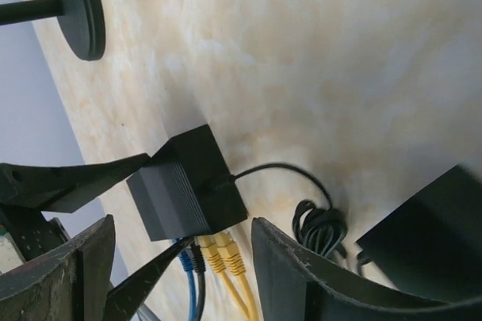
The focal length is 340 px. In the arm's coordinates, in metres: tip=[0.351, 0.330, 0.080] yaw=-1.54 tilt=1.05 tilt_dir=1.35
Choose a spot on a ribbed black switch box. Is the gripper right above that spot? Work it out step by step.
Ribbed black switch box: at (185, 211)
Where the gripper would land: (288, 178)
Offset right in the image: about -0.058 m
Offset up in the image: about -0.055 m
Image right, in the arm's axes = (cos(yaw), sin(yaw)) = (cos(-1.54), sin(-1.54)) = (0.031, -1.000)
Image up, in the arm's axes = (-sin(yaw), cos(yaw)) = (1.000, 0.031)
Move = offset right * image right + offset up * image up = -0.058 * (0.031, -1.000) + (-0.055) * (1.000, 0.031) = (-0.057, 0.056) m
New position = tip + move = (0.351, 0.330) + (-0.057, 0.056) = (0.294, 0.386) m
Length of the move = sqrt((-0.057)^2 + 0.056^2) = 0.080 m
Lined up (within 0.02 m)? 0.080 >= 0.02, so no
